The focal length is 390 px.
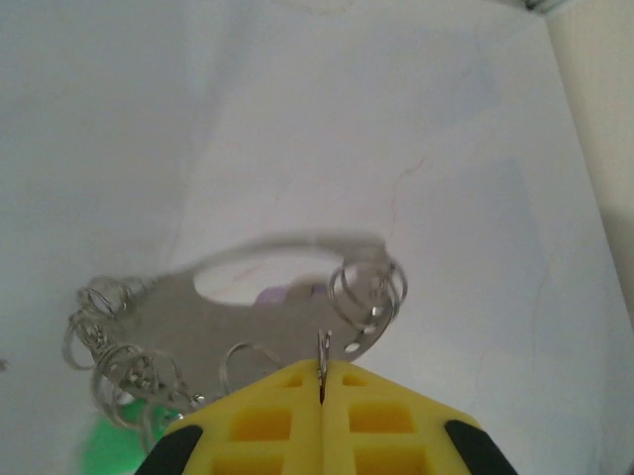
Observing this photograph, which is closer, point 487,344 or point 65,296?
point 65,296

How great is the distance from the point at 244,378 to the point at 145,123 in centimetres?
18.1

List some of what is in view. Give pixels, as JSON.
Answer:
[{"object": "keyring", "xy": [288, 246]}, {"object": "small split rings", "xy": [369, 291]}]

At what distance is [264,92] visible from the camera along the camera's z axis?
310mm

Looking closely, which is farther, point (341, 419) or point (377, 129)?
point (377, 129)

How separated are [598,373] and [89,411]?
0.64 meters

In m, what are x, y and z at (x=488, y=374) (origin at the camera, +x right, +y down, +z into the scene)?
(0.182, 0.146, 0.411)

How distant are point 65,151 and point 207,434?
22.3 cm

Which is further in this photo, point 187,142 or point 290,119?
point 290,119

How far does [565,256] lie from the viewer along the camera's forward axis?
55.4cm

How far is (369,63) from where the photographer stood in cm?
38.6

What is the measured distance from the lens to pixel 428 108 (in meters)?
0.43

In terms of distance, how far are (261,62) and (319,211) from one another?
0.422ft

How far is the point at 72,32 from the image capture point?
23.7 centimetres

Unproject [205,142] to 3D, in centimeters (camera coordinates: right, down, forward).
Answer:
(-7.9, -6.6, 27.4)

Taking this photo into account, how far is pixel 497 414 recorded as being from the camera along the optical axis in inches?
16.09

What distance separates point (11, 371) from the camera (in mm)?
195

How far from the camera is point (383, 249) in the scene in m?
0.35
